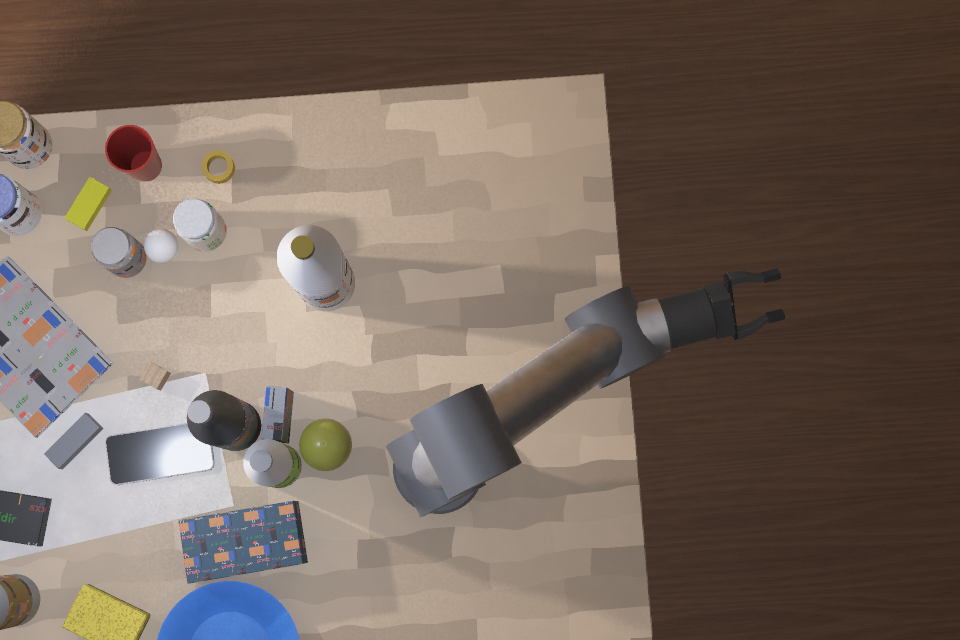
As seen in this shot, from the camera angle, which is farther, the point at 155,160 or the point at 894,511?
the point at 894,511

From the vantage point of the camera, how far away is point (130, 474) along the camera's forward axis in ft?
7.43

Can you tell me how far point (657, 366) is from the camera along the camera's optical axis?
10.032 feet

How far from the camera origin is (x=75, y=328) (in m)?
2.29

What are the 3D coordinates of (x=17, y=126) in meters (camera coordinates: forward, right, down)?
(2.200, -0.667, -0.279)

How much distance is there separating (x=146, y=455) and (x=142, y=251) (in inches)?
12.00

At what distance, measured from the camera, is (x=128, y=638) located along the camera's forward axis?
2215 millimetres

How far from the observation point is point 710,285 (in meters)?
2.14

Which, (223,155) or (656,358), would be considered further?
(223,155)

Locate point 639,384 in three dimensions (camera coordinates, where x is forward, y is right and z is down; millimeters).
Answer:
(3053, 319, 129)

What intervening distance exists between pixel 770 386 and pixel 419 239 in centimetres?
102.7

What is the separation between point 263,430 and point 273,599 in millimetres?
251

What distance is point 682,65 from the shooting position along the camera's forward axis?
3138 millimetres

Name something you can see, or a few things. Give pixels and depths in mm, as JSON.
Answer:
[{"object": "block", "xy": [155, 376], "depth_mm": 2262}, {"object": "box", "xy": [277, 414], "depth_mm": 2201}]

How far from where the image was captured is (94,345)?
228.4 cm

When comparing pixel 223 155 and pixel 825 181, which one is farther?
pixel 825 181

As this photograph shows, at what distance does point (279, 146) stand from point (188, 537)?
0.61m

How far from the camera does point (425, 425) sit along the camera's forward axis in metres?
1.87
